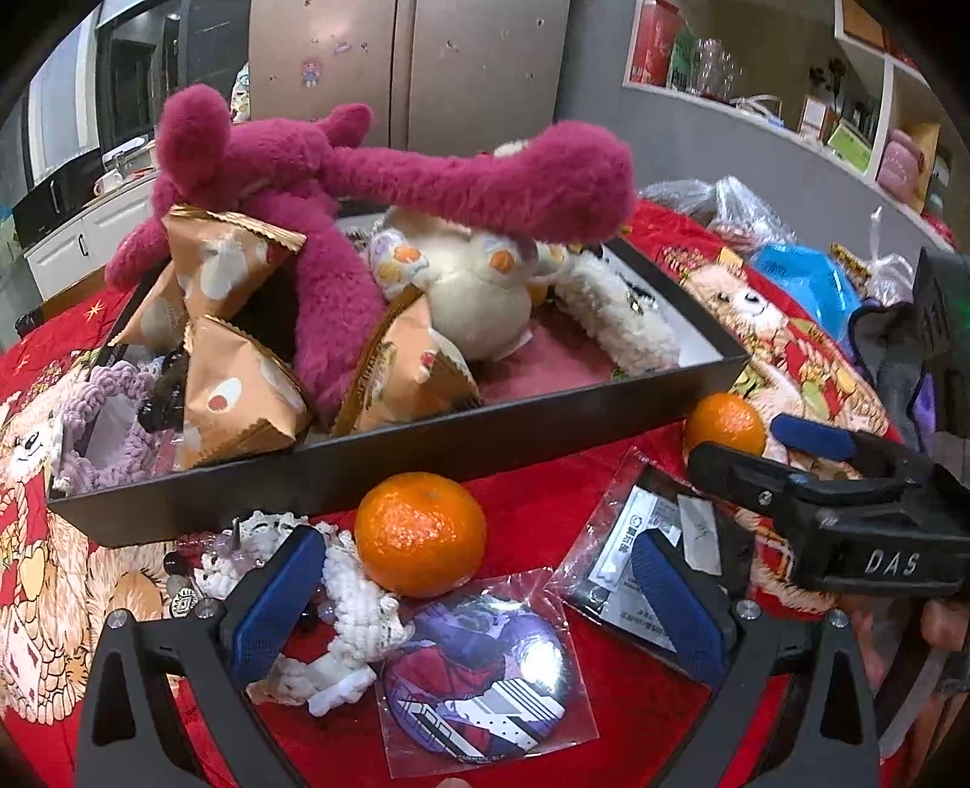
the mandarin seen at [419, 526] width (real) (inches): 1.4
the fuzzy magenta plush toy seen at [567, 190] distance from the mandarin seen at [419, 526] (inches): 4.2
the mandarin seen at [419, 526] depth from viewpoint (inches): 3.7
